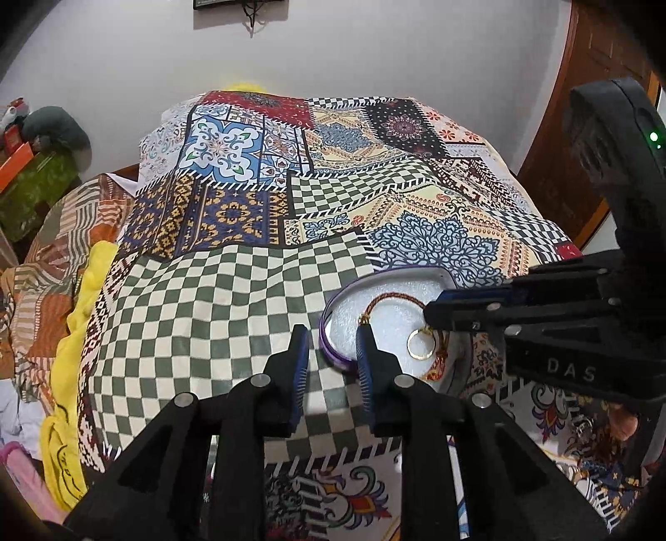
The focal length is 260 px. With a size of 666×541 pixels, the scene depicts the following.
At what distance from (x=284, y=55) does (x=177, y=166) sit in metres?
0.99

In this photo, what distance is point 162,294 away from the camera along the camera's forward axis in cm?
17.2

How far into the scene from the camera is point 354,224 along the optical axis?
0.26 meters

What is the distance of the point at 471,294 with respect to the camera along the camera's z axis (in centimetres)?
13.4

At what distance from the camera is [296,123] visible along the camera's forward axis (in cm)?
45.3

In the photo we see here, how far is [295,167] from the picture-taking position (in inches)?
14.58

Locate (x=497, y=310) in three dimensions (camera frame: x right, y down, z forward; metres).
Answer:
(0.071, 0.018, 0.093)

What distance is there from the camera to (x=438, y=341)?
15.2cm

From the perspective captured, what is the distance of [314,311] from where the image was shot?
0.19 metres

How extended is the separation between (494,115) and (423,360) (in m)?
1.90

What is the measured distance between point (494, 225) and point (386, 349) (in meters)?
0.18

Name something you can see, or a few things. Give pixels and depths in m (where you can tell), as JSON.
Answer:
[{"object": "gold ring", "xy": [421, 344]}, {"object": "wooden door", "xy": [559, 139]}, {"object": "heart-shaped jewelry box", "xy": [333, 333], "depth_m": 0.149}]

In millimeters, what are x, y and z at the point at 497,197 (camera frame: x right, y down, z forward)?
(318, -137, 410)

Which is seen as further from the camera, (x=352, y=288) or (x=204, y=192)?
(x=204, y=192)

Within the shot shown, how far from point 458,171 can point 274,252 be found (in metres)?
0.40

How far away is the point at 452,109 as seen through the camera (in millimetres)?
1224

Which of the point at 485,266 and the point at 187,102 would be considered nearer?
the point at 485,266

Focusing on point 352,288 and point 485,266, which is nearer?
point 352,288
